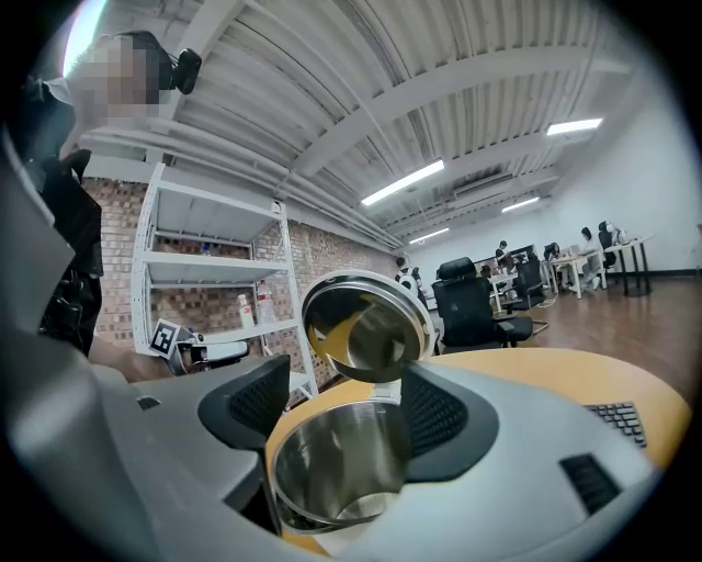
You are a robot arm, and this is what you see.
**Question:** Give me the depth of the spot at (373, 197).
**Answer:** Its depth is about 2060 mm.

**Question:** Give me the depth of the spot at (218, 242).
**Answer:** Its depth is about 1247 mm.

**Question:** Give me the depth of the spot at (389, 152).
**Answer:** Its depth is about 1928 mm.

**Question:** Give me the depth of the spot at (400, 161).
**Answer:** Its depth is about 2136 mm.

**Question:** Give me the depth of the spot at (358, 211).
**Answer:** Its depth is about 3274 mm.

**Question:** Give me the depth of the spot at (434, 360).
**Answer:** Its depth is about 618 mm.

